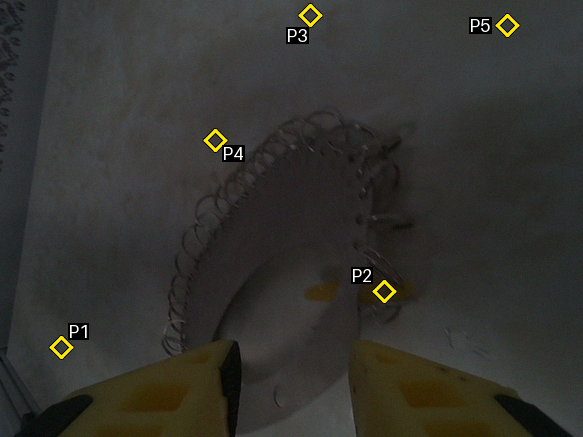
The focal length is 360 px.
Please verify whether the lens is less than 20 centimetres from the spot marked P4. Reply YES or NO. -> NO
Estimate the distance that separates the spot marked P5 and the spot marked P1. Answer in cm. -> 49.0 centimetres
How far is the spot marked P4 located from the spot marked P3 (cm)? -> 9.9 centimetres
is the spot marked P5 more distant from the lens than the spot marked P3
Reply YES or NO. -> NO
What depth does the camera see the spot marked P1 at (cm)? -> 40.6 centimetres
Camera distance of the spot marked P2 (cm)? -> 14.0 centimetres
